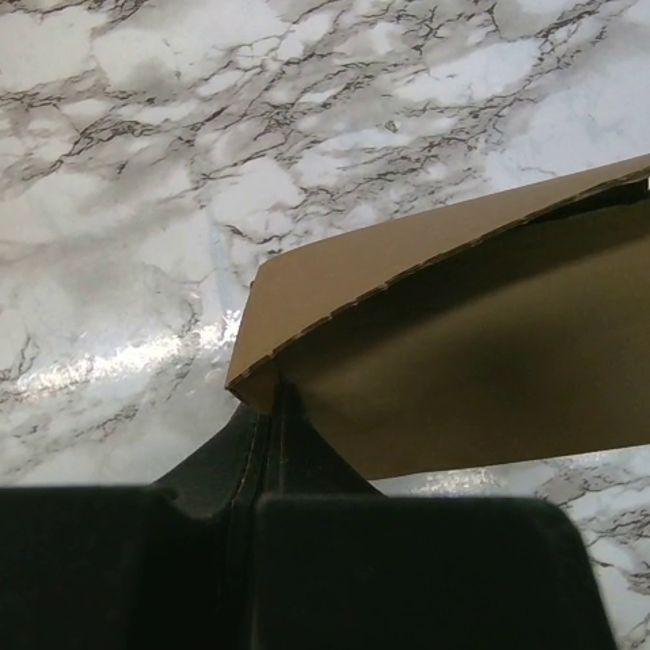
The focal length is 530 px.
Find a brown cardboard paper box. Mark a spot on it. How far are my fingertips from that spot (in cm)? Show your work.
Where the fingertips would meet: at (276, 398), depth ≈ 14.9 cm
Brown cardboard paper box: at (523, 323), depth ≈ 13.5 cm
Ahead = object depth - fingertip depth = 13.5 - 14.9 = -1.4 cm
Right of the fingertips ≈ 6.3 cm
Down from the fingertips ≈ -2.1 cm
Straight-line distance = √(ahead² + right² + down²) = √((-1.4)² + 6.3² + (-2.1)²) = 6.8 cm
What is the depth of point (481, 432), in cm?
13.9
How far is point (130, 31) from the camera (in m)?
0.262
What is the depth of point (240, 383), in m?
0.120
